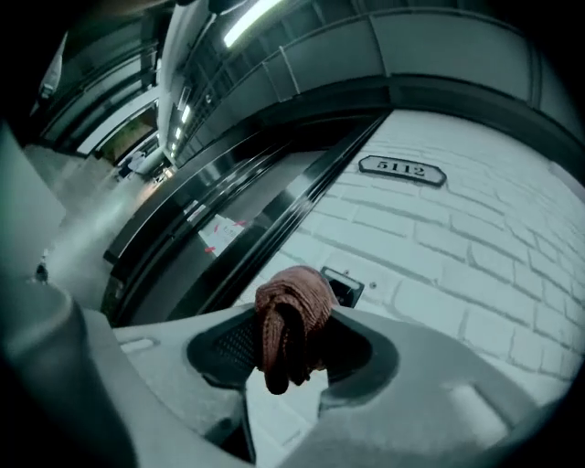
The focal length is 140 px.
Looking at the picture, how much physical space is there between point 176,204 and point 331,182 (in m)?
1.993

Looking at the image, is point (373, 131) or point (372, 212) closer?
point (372, 212)

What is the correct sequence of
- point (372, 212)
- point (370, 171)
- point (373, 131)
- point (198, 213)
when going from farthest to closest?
point (198, 213), point (373, 131), point (370, 171), point (372, 212)

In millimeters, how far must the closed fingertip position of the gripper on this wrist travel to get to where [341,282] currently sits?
118

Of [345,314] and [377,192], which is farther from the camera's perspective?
[377,192]

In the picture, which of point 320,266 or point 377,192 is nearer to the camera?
point 320,266

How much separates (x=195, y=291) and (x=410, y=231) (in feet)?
1.528

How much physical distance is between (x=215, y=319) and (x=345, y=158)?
1.757 ft

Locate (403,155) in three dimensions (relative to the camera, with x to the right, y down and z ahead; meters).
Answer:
(0.404, -0.286, 0.393)

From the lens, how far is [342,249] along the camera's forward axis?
0.843 feet

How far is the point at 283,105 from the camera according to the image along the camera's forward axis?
166.2 cm

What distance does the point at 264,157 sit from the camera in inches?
47.75

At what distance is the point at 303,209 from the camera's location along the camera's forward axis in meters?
0.339

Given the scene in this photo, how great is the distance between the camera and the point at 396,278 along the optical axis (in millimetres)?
189

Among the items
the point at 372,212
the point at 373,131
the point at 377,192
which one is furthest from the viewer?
the point at 373,131

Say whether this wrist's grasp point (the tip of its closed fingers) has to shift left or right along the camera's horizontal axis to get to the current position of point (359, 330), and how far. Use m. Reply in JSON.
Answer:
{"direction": "right", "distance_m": 0.040}

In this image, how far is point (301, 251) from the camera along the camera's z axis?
0.932ft

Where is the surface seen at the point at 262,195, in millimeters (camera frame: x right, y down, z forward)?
(-212, -256, 901)

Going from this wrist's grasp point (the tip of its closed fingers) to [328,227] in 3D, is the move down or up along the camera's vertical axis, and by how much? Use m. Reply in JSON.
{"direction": "up", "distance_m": 0.066}

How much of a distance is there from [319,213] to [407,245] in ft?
0.668

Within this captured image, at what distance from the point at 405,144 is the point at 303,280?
0.724 metres

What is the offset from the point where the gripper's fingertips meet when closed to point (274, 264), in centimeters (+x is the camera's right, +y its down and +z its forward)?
(-3.4, 1.3, 17.8)

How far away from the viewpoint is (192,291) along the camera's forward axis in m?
0.255

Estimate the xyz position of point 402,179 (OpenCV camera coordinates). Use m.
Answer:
(0.304, -0.150, 0.316)

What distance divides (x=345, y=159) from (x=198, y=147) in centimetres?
517.9

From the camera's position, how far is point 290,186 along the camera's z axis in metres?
0.384

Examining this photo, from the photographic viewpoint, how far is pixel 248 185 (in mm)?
1116
